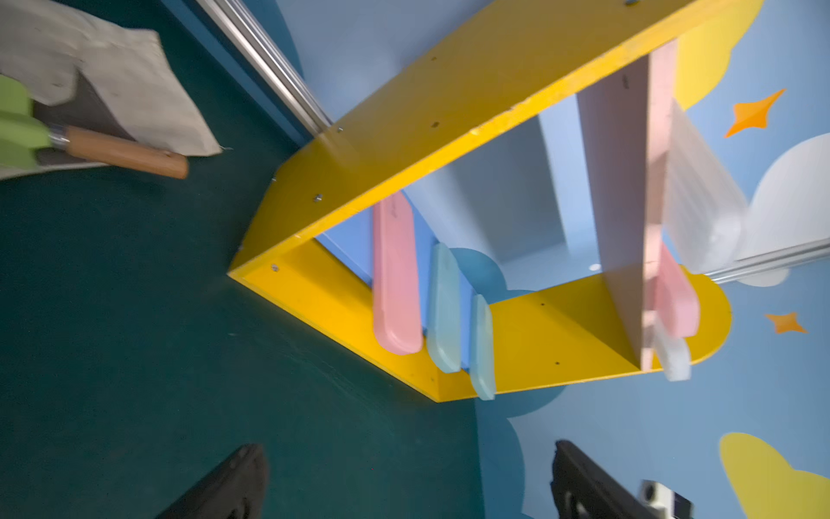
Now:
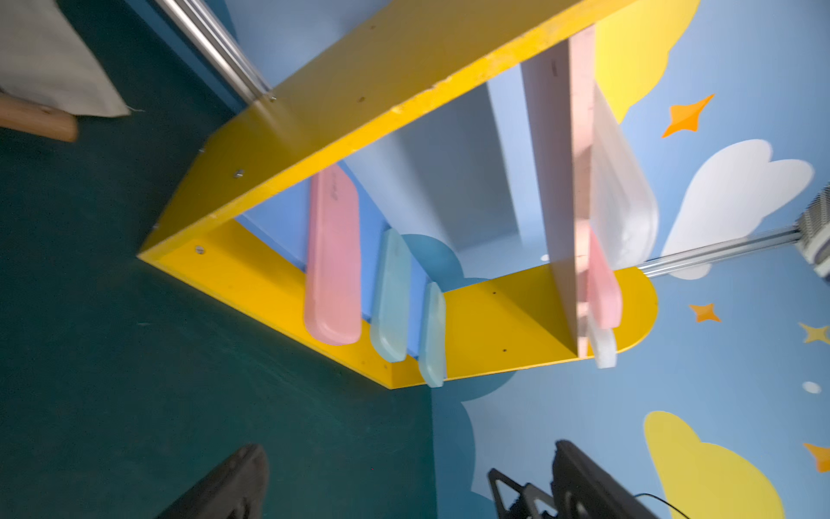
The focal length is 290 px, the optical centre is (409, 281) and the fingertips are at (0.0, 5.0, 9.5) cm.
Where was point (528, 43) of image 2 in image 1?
[608, 62]
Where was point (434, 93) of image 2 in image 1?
[512, 114]
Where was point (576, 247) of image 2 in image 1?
[645, 253]
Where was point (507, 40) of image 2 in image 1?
[587, 60]
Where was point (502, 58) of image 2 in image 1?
[581, 77]
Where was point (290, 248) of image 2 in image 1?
[360, 264]
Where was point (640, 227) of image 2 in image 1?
[730, 228]
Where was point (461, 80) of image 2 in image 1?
[539, 100]
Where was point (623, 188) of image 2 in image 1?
[708, 190]
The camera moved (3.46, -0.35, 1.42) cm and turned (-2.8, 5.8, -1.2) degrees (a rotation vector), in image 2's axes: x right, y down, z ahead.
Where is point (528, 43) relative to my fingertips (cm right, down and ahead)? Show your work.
In image 1: (608, 62)
Lens distortion: small
Without the rotation = (608, 62) rotated by (2.8, -5.8, 1.2) degrees = (578, 58)
Shift in x = 578 - 528 = 50 px
Pixels from centre = 578 - 409 = 169 px
Depth = (focal length · move right - pixels from centre · move ahead) / shift = (290 · 3.46 - 169 · 1.42) / 50 = (1003.4 - 239.98) / 50 = 763.42 / 50 = 15.3 cm
Right of the camera ≈ 6.3 cm
Down from the camera ≈ -11.8 cm
Offset = (right, down, depth) - fingertips = (6.3, -11.8, 15.3) - (0.0, 5.0, 9.5) = (6.3, -16.8, 5.8) cm
Between the fingers? no
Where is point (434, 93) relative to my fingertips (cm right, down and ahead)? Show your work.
In image 1: (512, 114)
Lens distortion: small
Without the rotation = (512, 114) rotated by (2.8, -5.8, 1.2) degrees = (486, 102)
Shift in x = 486 - 434 = 52 px
Pixels from centre = 486 - 409 = 77 px
Depth = (focal length · move right - pixels from centre · move ahead) / shift = (290 · 3.46 - 77 · 1.42) / 52 = (1003.4 - 109.34) / 52 = 894.06 / 52 = 17.2 cm
Right of the camera ≈ 1.5 cm
Down from the camera ≈ -10.5 cm
Offset = (right, down, depth) - fingertips = (1.5, -10.5, 17.2) - (0.0, 5.0, 9.5) = (1.5, -15.5, 7.7) cm
Between the fingers? no
